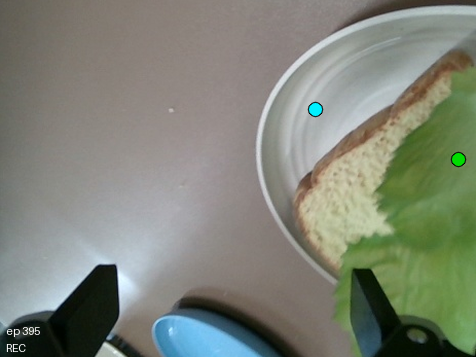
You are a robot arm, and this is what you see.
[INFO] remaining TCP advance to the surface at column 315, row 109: 62 millimetres
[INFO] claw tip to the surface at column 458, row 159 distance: 99 millimetres
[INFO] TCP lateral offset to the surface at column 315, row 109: right by 39 millimetres
